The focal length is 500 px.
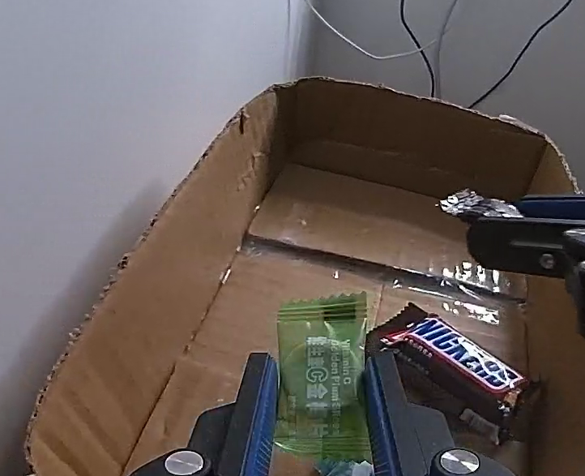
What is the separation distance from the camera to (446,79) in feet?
1.998

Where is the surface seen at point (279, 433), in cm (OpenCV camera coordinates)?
(-0.3, 4.7, 11.4)

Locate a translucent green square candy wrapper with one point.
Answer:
(317, 379)

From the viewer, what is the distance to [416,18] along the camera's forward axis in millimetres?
564

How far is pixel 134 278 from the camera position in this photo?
6.55 inches

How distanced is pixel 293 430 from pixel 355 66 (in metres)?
0.589

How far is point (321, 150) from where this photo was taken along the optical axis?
1.021ft

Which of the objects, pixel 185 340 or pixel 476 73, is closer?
pixel 185 340

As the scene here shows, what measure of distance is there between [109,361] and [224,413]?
7.4cm

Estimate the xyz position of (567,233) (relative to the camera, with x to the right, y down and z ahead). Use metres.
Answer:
(0.074, -0.001, 0.120)

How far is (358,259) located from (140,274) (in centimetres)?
12.1

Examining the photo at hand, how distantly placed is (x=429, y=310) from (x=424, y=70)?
461 millimetres

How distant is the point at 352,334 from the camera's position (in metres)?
0.131

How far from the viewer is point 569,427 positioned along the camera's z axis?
15.6 centimetres

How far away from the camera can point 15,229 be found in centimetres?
16.0

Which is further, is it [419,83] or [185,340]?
[419,83]

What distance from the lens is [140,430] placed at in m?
0.174

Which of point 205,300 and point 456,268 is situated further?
point 456,268

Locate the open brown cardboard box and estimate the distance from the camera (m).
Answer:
[137,326], 0.170 m
